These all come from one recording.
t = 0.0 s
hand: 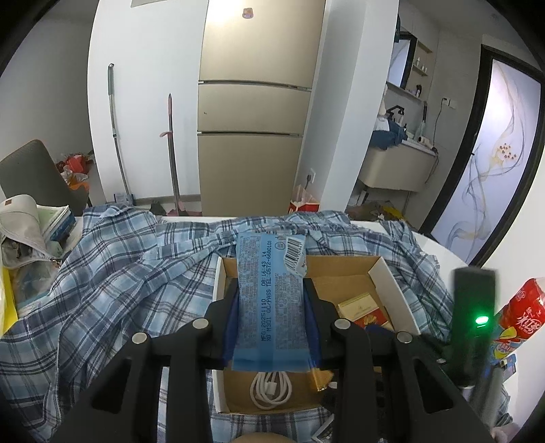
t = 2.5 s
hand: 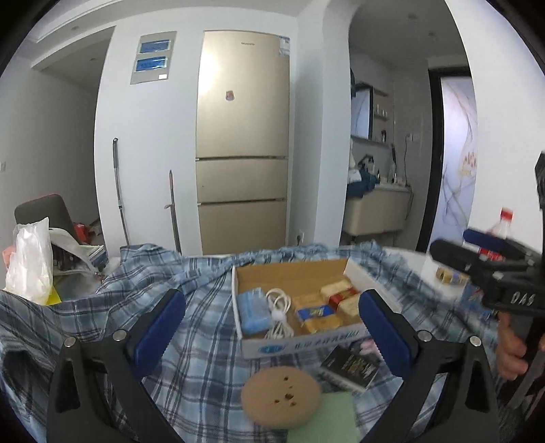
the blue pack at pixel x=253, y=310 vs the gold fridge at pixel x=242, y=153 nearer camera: The blue pack.
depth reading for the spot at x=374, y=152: 1881 millimeters.
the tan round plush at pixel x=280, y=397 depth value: 158 millimeters.
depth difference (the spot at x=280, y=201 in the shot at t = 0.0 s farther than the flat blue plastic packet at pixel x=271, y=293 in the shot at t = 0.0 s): 1119 millimeters.
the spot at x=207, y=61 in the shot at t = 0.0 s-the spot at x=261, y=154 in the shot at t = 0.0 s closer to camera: The spot at x=207, y=61 in the shot at t = 0.0 s.
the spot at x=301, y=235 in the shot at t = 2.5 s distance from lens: 1688 millimeters.
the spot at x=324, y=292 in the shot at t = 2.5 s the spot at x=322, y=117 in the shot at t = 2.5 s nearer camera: The spot at x=324, y=292 in the shot at t = 2.5 s.
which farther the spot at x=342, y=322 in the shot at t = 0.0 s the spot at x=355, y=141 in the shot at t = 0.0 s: The spot at x=355, y=141 in the shot at t = 0.0 s.
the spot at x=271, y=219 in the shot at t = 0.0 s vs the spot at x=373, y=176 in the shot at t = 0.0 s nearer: The spot at x=271, y=219 in the shot at t = 0.0 s.
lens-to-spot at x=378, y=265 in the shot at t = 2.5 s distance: 411 millimeters.
